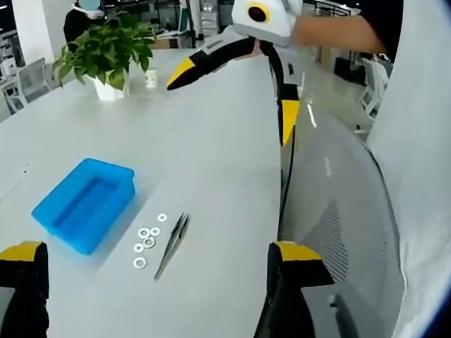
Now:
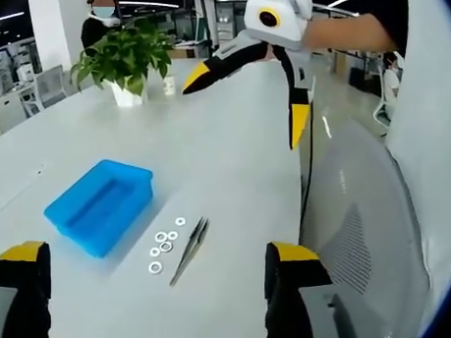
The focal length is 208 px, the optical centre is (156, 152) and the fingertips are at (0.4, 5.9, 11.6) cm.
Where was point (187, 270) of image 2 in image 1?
[170, 265]
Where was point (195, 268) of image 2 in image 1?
[177, 263]
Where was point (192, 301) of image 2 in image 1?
[175, 294]
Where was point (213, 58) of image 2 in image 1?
[199, 53]
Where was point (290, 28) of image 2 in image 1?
[279, 23]
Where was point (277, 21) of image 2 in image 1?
[266, 16]
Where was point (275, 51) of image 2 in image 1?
[262, 46]
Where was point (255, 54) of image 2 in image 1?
[242, 49]
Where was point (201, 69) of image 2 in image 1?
[186, 64]
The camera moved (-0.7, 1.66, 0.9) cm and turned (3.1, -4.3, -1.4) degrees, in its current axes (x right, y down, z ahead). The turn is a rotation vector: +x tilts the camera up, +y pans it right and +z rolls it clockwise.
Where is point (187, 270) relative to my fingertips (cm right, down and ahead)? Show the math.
Same point in image 1: (170, 265)
Lens distortion: too large to triangulate
Depth ~ 24.3 cm
Right of the camera ~ 4.1 cm
Down from the camera ~ 15.7 cm
From the fingertips = (right, down, depth) - fingertips = (4.1, 15.7, 24.3) - (0.4, 5.9, 11.6) = (3.7, 9.8, 12.7) cm
Would closing now pinch that exact spot? no
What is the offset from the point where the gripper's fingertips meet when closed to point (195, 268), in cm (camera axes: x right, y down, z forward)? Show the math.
Same point in image 1: (177, 263)
Lens distortion: too large to triangulate
Depth ~ 24.4 cm
Right of the camera ~ 5.2 cm
Down from the camera ~ 15.6 cm
From the fingertips = (right, down, depth) - fingertips = (5.2, 15.6, 24.4) - (0.4, 5.9, 11.6) = (4.8, 9.7, 12.8) cm
Would closing now pinch that exact spot? no
